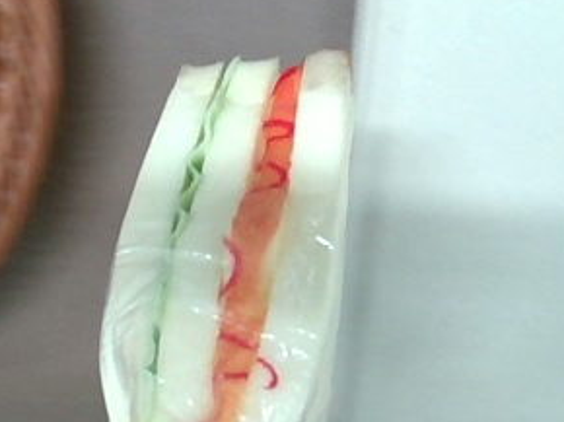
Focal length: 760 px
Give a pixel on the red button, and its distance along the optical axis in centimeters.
I can't tell, because I don't see any red button.
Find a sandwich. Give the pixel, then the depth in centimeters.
(x=228, y=306), 15 centimetres
